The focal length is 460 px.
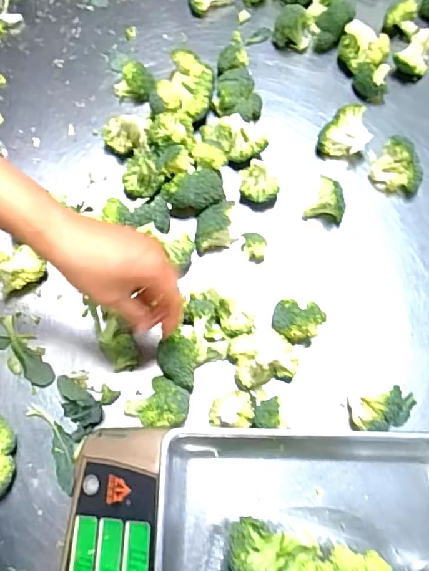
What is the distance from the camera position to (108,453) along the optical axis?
17.40 inches

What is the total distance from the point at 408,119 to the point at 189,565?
0.591 m

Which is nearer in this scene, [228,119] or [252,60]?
[228,119]

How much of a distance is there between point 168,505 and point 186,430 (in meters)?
0.059

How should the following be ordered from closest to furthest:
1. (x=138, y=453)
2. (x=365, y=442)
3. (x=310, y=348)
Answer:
1. (x=365, y=442)
2. (x=138, y=453)
3. (x=310, y=348)

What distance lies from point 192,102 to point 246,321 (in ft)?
0.964

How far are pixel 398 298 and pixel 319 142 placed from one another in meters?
0.222

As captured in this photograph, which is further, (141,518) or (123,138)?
(123,138)

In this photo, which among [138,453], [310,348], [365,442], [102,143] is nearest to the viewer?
[365,442]

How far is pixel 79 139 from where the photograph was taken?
61.3 centimetres

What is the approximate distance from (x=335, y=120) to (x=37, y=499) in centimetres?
55.2

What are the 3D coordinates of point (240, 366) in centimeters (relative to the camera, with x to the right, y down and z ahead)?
(2.7, 8.7, 49.4)

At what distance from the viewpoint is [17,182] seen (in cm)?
33.9

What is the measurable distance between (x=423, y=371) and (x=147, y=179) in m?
0.388

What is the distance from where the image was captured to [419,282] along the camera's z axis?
55.2 centimetres

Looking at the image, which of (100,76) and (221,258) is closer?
(221,258)

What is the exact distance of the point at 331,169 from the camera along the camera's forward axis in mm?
615

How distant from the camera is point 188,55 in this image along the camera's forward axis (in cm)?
61.0

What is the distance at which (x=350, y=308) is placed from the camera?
549 millimetres

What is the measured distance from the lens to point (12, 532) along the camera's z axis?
455 mm

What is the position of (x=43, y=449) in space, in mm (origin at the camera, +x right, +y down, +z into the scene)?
(-178, 170, 483)

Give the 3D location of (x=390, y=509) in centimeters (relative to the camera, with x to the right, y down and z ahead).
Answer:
(14.1, 18.0, 37.3)

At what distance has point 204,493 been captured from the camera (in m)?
0.379
